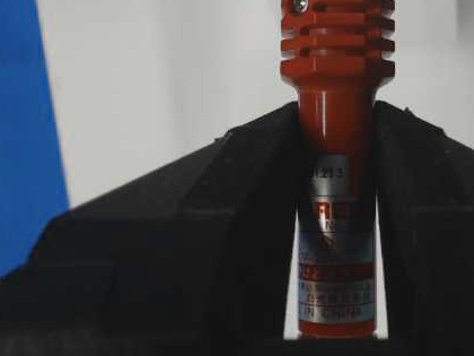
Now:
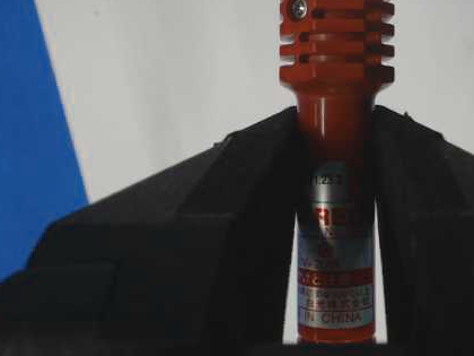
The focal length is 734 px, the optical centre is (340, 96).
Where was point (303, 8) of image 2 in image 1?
moved
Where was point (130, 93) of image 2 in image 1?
hidden
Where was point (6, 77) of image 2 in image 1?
hidden
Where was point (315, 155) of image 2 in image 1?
moved
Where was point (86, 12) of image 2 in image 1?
hidden
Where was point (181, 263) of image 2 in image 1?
on the gripper
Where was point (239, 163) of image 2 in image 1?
on the gripper
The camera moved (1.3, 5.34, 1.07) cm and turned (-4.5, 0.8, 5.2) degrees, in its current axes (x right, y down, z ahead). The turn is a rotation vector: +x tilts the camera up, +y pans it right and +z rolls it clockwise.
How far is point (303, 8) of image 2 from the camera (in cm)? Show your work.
In image 1: it moved, so can't triangulate
Estimated depth ≈ 15.3 cm
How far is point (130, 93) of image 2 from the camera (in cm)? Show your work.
In image 1: hidden, so can't triangulate
Estimated depth ≈ 26.9 cm
